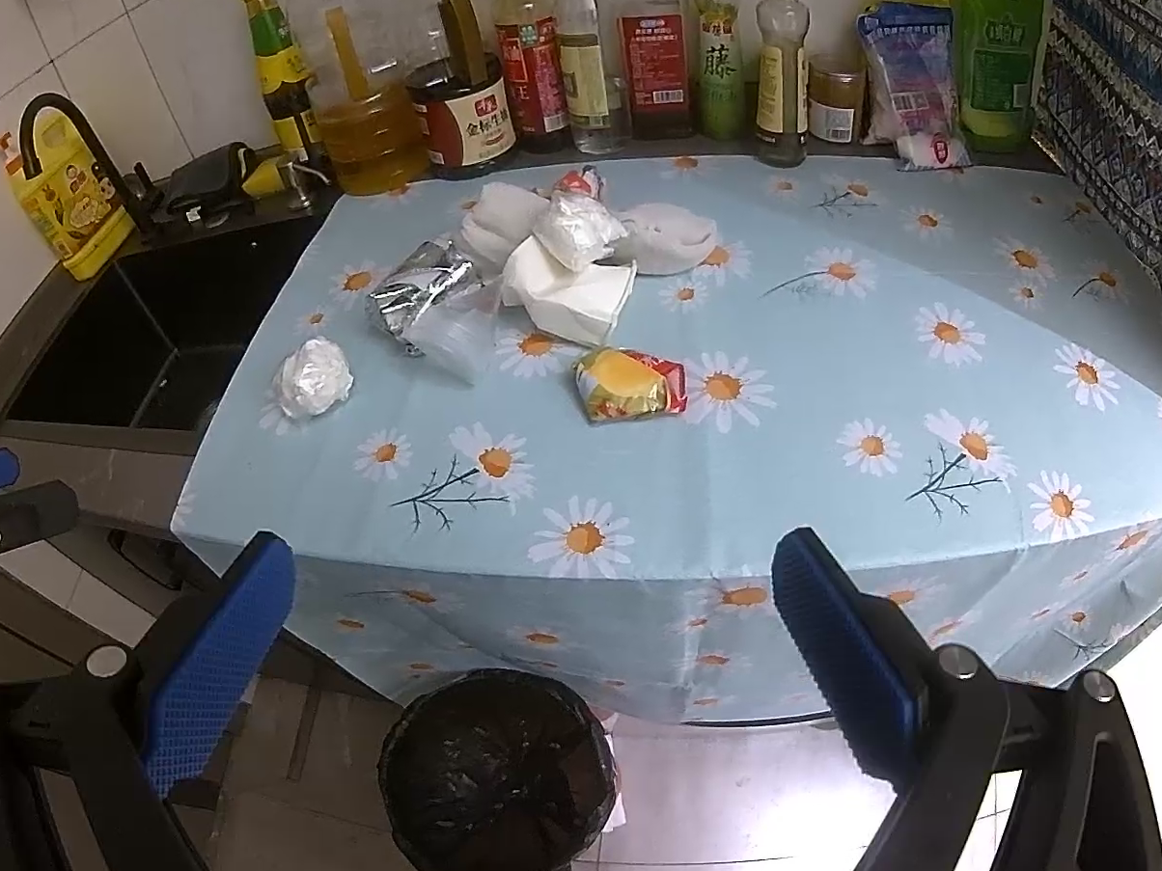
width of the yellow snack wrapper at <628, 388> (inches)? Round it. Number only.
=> 2
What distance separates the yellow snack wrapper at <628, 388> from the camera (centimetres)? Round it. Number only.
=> 35
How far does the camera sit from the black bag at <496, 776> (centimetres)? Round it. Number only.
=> 61
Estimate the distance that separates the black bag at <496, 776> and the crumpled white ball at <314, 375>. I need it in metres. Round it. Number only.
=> 0.55
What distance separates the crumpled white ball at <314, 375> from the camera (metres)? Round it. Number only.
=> 0.39
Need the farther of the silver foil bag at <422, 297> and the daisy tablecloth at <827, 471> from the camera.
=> silver foil bag
